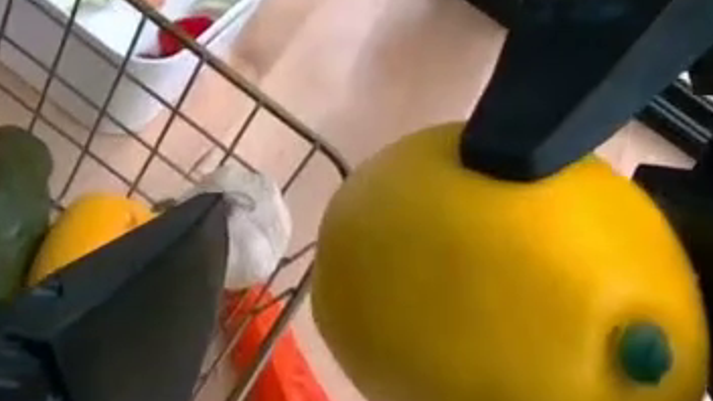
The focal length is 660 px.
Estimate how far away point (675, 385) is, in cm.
7.9
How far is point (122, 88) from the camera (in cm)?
31.3
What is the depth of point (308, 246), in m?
0.368
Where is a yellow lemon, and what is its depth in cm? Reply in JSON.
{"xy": [509, 292], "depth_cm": 8.0}
